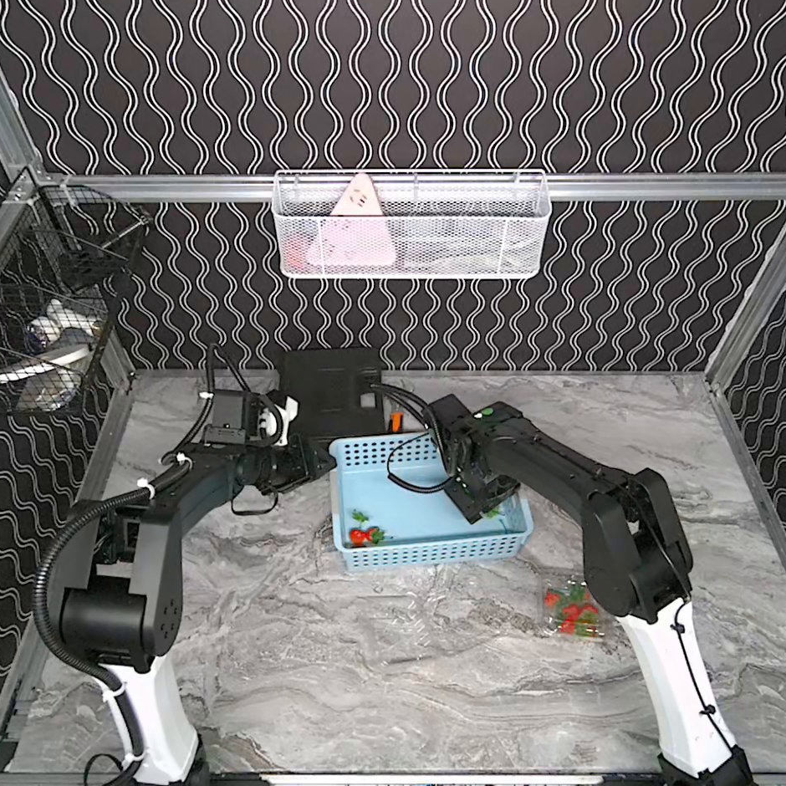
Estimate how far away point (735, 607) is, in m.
0.926
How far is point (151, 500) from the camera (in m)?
0.571
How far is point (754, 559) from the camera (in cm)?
97.7
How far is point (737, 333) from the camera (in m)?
1.158
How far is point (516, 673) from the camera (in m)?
0.868
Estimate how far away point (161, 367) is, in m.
1.265
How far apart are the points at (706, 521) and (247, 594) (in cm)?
74.6
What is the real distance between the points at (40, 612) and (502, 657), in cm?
61.8
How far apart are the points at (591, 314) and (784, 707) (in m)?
0.696
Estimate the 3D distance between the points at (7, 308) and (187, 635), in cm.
53.9
